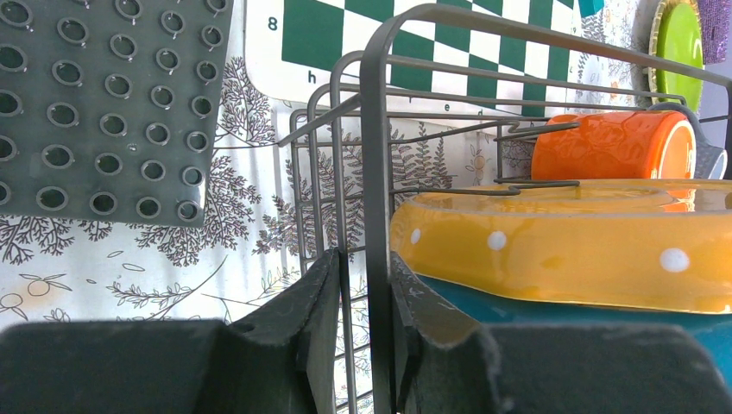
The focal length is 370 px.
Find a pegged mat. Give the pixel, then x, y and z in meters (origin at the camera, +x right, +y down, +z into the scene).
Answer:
[104, 103], at (-0.106, -0.043, 0.147)

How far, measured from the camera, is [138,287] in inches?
6.69

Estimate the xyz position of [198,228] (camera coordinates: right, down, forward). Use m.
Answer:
(-0.083, 0.008, 0.182)

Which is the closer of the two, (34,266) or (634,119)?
(34,266)

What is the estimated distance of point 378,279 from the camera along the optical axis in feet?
0.356

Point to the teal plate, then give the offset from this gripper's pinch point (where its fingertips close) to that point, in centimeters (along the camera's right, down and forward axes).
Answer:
(552,316), offset (6.1, 1.5, -3.2)

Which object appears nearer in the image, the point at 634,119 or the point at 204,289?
the point at 204,289

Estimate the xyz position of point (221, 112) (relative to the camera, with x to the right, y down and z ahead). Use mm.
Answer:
(-73, -49, 183)

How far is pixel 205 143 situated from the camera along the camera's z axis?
169 mm

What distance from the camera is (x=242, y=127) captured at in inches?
7.45

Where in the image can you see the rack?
(373, 155)

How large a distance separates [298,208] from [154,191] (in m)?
0.073

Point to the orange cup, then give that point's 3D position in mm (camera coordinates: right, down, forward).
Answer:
(604, 147), at (168, -45, 261)

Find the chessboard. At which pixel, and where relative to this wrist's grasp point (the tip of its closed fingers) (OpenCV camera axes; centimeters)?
(414, 43), offset (3.4, -13.1, 9.9)

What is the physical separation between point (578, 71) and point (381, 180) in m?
0.375

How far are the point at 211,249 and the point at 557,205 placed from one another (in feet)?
0.528

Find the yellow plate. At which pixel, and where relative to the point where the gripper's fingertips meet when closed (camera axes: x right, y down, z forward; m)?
(552, 250), offset (0.060, -0.006, -0.034)

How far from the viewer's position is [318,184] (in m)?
0.174

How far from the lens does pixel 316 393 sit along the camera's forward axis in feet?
0.232

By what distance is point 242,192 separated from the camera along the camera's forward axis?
0.633 ft

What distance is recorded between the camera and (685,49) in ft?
1.594

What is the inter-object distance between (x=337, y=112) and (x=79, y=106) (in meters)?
0.104

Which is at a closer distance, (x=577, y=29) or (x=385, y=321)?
(x=385, y=321)
